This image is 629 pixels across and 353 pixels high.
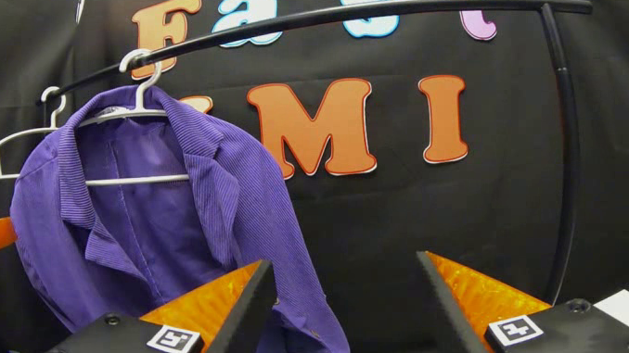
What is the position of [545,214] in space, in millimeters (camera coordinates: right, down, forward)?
(889, 212, 898)

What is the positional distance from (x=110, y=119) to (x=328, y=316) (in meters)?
0.482

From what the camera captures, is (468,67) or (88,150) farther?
(468,67)

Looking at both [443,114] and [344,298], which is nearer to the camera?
[443,114]

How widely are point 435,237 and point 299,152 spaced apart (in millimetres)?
561

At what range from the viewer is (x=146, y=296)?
1.246ft

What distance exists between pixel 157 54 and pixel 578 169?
0.492 meters

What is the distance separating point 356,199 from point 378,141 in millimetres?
219

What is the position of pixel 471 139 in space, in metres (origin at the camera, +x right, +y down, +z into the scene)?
(0.509, -0.123, 0.856)

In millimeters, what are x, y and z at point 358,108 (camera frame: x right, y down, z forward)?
(133, -230, 863)

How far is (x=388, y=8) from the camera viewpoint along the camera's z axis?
227mm

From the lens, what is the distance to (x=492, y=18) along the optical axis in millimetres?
757

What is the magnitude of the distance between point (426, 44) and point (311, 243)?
82.9cm

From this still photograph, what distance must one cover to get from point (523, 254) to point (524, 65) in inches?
32.73

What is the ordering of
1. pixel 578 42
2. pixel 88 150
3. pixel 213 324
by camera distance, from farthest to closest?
pixel 578 42, pixel 88 150, pixel 213 324

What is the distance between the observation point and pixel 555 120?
824 mm

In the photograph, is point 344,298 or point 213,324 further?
point 344,298

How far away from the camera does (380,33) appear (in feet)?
2.679

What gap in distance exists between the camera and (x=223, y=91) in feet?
2.841

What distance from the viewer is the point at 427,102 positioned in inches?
33.21

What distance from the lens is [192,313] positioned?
0.098 metres

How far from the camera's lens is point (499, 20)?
0.758 meters

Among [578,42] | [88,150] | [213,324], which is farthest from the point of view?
[578,42]
